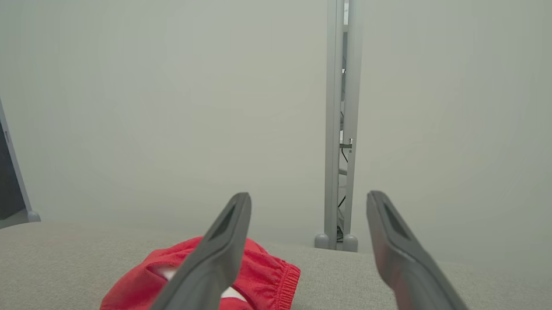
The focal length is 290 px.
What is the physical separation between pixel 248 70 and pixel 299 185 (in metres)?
0.30

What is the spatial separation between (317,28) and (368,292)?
534 mm

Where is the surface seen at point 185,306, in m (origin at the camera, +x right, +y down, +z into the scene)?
(-0.019, 0.033, 0.062)

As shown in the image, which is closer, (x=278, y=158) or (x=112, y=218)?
(x=278, y=158)

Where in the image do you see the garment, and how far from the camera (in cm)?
(259, 304), 23.8 cm

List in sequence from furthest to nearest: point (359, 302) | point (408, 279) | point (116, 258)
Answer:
point (116, 258), point (359, 302), point (408, 279)

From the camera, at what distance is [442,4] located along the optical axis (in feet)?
1.83

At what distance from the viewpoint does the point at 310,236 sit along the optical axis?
0.75 metres

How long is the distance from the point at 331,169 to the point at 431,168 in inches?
9.07

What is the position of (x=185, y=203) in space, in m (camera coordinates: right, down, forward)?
(-0.250, 0.137, 0.822)

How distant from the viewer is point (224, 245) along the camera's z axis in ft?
0.26

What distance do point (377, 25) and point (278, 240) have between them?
57.4 centimetres

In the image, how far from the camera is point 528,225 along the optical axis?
58.5 centimetres

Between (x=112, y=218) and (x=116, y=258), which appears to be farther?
(x=112, y=218)

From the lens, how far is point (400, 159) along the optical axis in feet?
2.12

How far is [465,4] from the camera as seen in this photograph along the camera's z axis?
0.54 metres

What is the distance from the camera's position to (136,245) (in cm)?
48.3

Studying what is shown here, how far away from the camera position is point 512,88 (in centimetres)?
54.5
